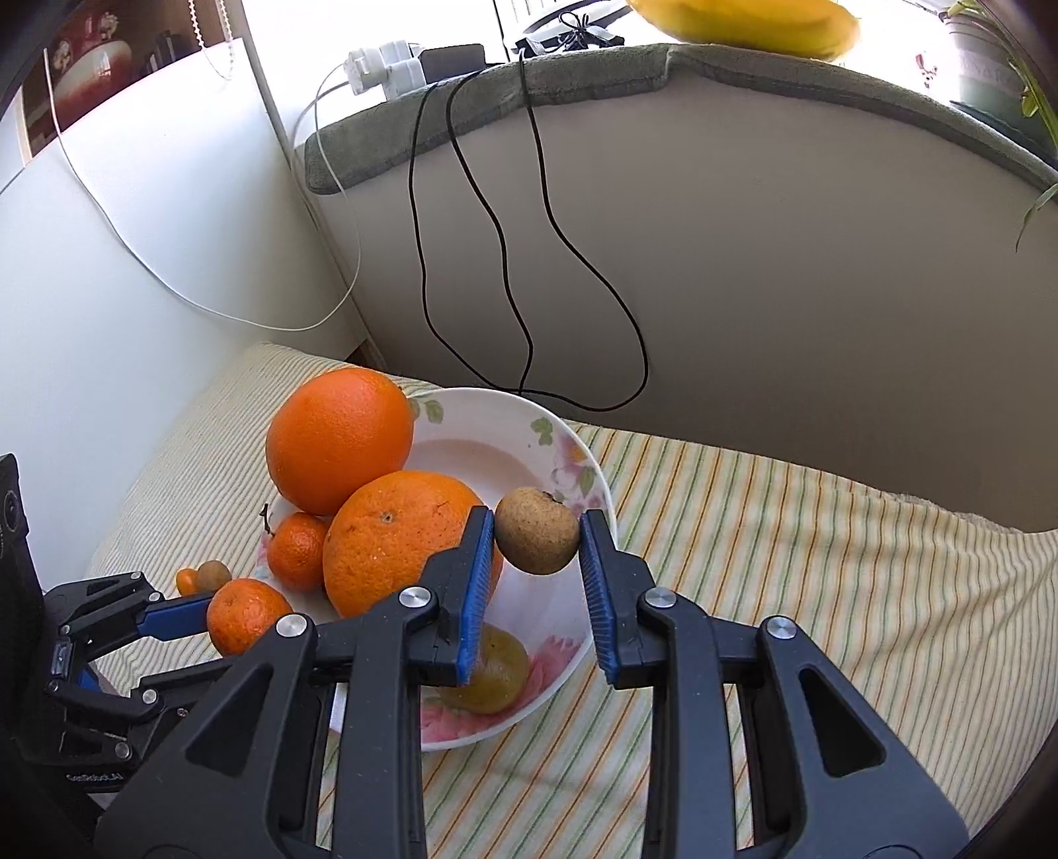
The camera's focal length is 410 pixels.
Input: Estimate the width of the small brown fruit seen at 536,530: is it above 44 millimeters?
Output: No
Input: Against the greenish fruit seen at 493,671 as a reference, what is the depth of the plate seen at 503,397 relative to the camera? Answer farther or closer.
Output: Farther
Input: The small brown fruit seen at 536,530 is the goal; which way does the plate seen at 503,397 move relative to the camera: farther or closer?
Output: Closer
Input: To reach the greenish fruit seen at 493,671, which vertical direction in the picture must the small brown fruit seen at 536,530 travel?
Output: Down
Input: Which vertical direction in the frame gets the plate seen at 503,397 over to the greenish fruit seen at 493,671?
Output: Down
